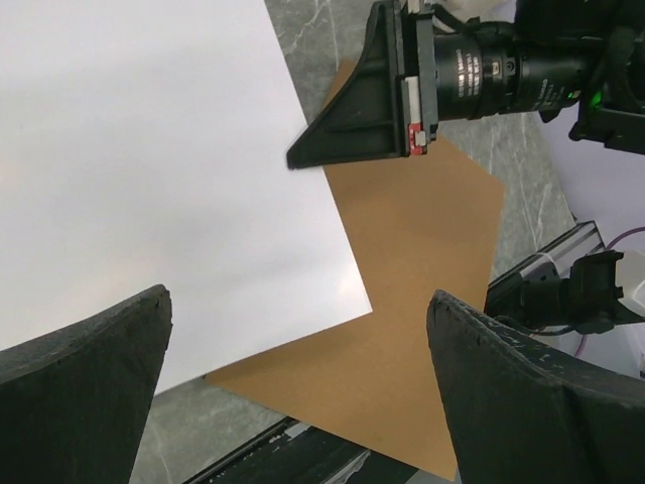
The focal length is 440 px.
Point column 149, row 223 closer than 39 cm to the lens?
a: Yes
b: No
Answer: a
Point column 354, row 438 closer than 60 cm to the lens?
a: No
b: Yes
Answer: b
Point column 3, row 289 closer than 20 cm to the lens?
a: No
b: Yes
Answer: a
Point column 518, row 437 closer than 4 cm to the lens?
a: No
b: Yes
Answer: a
Point column 592, row 231 closer than 160 cm to the lens?
a: Yes
b: No
Answer: a
Point column 365, row 235 closer than 100 cm to the lens?
a: No
b: Yes
Answer: b
In this image, is point column 6, row 240 over 20 cm away from the camera?
a: Yes
b: No
Answer: a
distance from point column 6, row 240 to point column 3, row 289?
a: 2.1 cm
b: 3.2 cm
Answer: b
